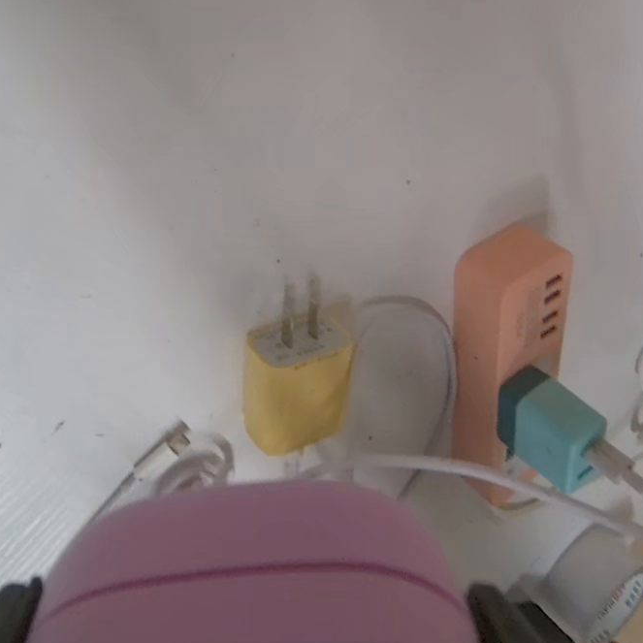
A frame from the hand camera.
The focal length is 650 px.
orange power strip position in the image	(x=511, y=285)
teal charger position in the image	(x=552, y=431)
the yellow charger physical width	4.4 centimeters
